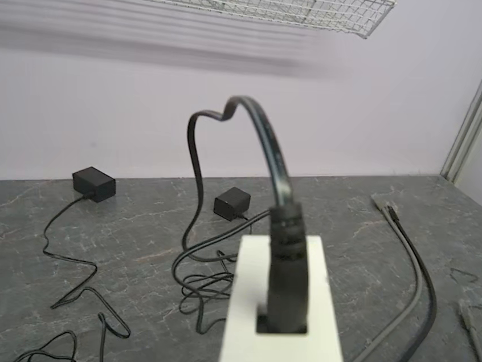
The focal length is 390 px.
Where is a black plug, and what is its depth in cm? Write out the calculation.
Pixel: (93, 183)
Opposite edges: (73, 173), (113, 195)
Span in the image = √((113 − 73)² + (195 − 173)²) = 46 px
Real span ≈ 6.2 cm
Distance = focal length × real span ÷ span in the image = 390 × 6.2 ÷ 46 = 52.6 cm
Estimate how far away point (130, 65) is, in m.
0.570
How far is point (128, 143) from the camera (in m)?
0.620
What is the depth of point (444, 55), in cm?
78.0
